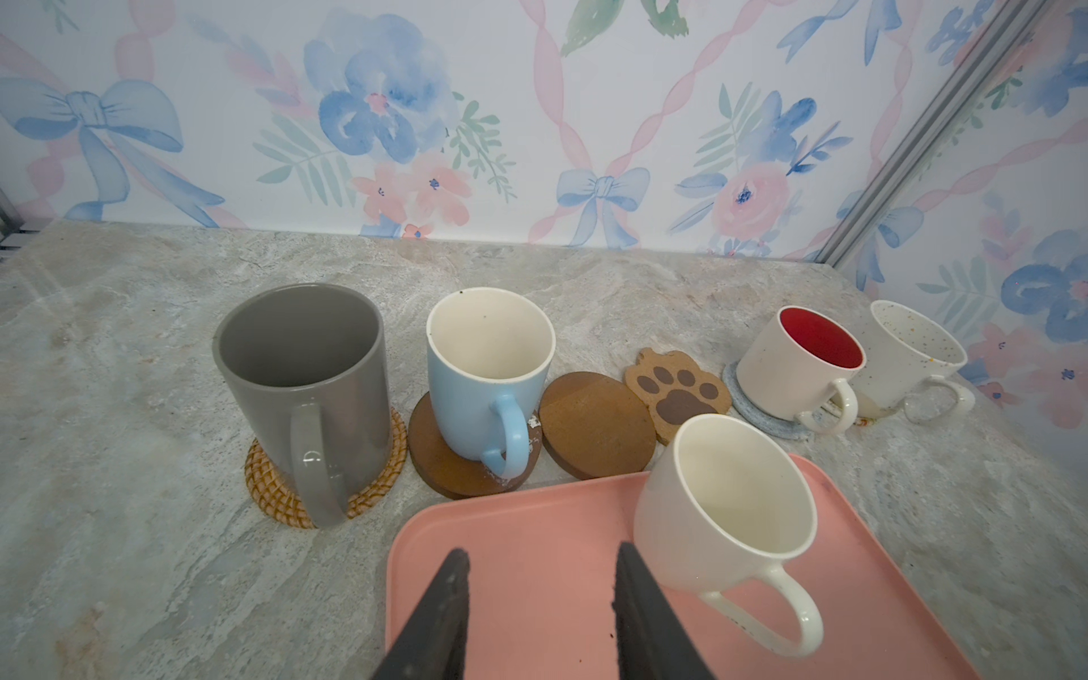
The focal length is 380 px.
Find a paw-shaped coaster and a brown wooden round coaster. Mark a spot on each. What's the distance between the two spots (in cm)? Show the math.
Paw-shaped coaster: pixel (681, 392), depth ≈ 39.9 cm
Brown wooden round coaster: pixel (595, 419), depth ≈ 34.7 cm
Gap across the image ≈ 10.0 cm
Depth gap = 39.9 - 34.7 = 5.2 cm
Straight-line distance = √(gap across the image² + depth gap²) = √(10.0² + 5.2²) = 11.3 cm
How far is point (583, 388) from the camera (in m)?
0.369
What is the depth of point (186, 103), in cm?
39.0
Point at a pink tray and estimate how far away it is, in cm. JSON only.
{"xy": [542, 539], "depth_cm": 27.4}
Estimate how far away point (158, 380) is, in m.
0.303
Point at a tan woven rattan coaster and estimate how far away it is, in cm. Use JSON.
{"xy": [270, 492], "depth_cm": 25.9}
